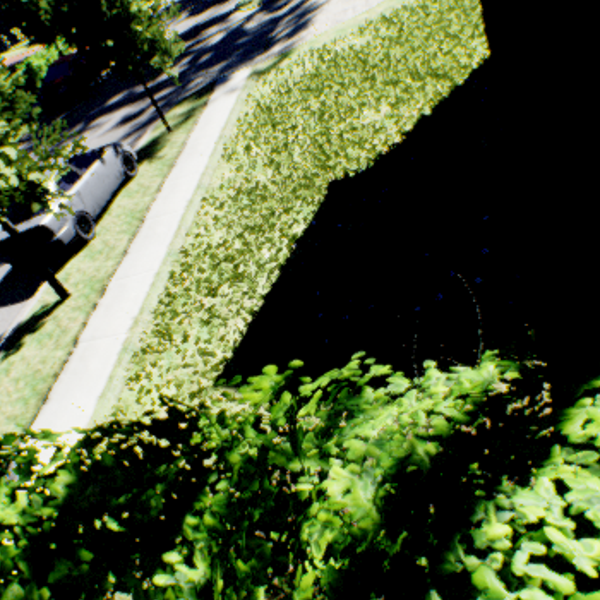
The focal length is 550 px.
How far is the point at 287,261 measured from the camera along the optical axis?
9.27m

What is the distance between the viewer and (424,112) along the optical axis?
10.8m

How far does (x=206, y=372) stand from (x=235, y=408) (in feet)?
3.36

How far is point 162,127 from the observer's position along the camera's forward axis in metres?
18.0

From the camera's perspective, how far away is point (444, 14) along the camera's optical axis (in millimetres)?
14513

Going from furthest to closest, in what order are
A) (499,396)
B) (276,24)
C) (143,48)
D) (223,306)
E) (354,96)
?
(276,24)
(143,48)
(354,96)
(223,306)
(499,396)

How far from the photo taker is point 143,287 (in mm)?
10547

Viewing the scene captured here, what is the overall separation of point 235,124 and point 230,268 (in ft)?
24.6

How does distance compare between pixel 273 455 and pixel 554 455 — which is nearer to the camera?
pixel 554 455

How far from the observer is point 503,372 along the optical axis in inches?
112

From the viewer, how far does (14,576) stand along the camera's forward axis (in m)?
2.98

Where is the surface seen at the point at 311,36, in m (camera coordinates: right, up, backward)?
(0.36, 9.16, -19.09)

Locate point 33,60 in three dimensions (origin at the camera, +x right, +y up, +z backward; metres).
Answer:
(-15.53, 13.92, -31.74)

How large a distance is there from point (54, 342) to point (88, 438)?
25.1ft

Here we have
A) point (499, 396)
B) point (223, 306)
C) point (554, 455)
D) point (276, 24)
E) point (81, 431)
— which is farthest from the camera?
point (276, 24)

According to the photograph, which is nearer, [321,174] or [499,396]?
[499,396]

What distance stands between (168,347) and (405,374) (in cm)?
435

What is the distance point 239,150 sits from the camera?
14.3 meters

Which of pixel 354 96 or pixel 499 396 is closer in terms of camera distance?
pixel 499 396

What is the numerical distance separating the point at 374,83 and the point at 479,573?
1313cm

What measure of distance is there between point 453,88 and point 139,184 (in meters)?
8.42

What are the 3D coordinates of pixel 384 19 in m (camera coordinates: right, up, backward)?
(2.52, 8.43, -16.52)

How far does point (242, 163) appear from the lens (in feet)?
44.3
